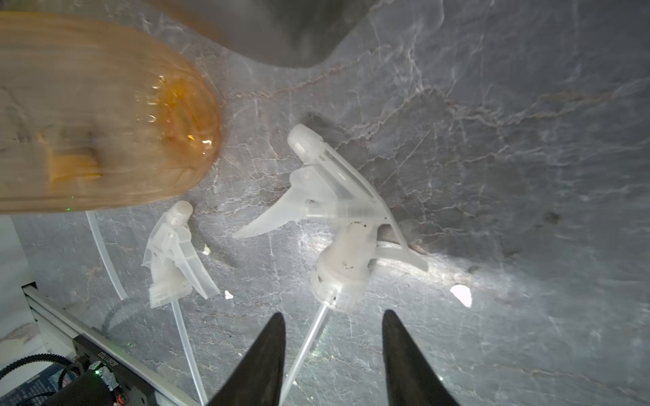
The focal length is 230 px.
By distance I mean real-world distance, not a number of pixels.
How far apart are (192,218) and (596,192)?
0.788 ft

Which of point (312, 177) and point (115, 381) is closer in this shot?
point (312, 177)

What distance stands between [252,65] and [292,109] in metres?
0.03

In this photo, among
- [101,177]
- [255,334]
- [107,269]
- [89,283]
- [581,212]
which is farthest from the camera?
[89,283]

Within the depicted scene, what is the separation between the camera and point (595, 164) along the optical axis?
85 millimetres

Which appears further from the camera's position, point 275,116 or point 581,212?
point 275,116

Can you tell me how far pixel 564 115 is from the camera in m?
0.09

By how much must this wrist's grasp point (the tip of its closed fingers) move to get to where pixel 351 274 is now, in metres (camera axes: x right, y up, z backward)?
(0.010, 0.016, -0.015)

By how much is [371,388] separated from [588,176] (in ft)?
0.54

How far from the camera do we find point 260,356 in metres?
0.07

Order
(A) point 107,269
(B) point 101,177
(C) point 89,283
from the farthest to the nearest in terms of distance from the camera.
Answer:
(C) point 89,283 > (A) point 107,269 > (B) point 101,177

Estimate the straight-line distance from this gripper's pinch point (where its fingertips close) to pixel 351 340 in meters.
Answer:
0.07

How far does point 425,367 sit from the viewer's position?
6.7 centimetres

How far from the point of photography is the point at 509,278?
106mm

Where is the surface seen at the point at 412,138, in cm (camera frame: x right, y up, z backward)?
(3.9, 2.6, -10.8)

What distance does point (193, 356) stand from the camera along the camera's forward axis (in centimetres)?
25.2

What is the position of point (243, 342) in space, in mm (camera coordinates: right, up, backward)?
(-77, -122, -206)

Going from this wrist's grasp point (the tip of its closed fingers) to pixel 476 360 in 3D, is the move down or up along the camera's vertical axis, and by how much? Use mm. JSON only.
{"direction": "down", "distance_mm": 31}

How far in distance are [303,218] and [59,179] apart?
11.7 centimetres

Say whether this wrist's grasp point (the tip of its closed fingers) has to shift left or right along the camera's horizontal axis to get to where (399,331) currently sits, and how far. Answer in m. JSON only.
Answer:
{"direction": "right", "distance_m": 0.024}

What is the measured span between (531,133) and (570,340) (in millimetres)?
89

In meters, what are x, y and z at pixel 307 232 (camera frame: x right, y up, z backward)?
(-0.014, -0.021, -0.146)

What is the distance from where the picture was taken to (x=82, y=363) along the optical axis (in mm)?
372

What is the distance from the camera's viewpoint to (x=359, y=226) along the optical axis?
12.1 cm

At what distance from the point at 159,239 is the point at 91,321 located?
0.32 m

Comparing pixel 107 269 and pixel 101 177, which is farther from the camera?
pixel 107 269

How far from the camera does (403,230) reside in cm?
12.1
